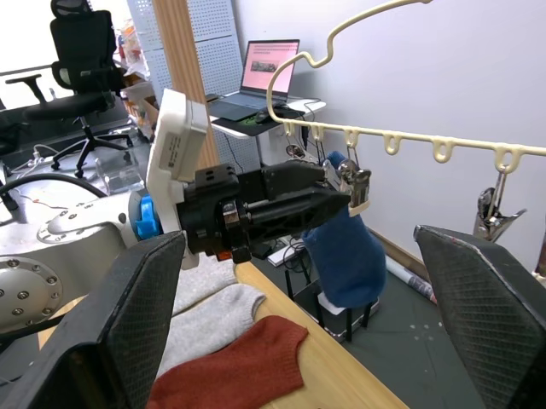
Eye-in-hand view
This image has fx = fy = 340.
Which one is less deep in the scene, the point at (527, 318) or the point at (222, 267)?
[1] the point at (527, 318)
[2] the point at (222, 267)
1

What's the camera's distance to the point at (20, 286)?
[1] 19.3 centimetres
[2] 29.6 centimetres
1

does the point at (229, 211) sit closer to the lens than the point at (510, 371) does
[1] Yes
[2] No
2

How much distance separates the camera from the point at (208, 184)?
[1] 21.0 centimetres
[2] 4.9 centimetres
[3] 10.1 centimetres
1

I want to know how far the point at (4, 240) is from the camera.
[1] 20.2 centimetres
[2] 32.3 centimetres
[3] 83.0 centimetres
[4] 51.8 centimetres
1

